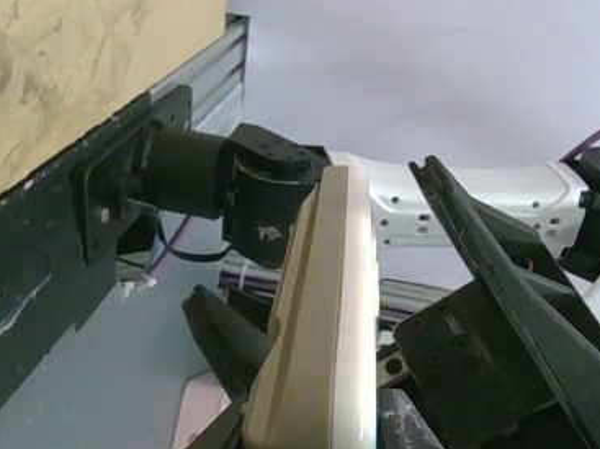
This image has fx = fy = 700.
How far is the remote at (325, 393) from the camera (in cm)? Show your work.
Physical size ≈ 1.9 cm
Edge pixels: (251, 393), (375, 394)
Size in the image = √((375 - 251)² + (394 - 393)²) = 124 px
Distance = focal length × physical size / size in the image = 700 × 1.9 / 124 = 10.7 cm
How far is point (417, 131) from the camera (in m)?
0.788
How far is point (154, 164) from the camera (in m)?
0.494
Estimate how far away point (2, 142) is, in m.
0.348
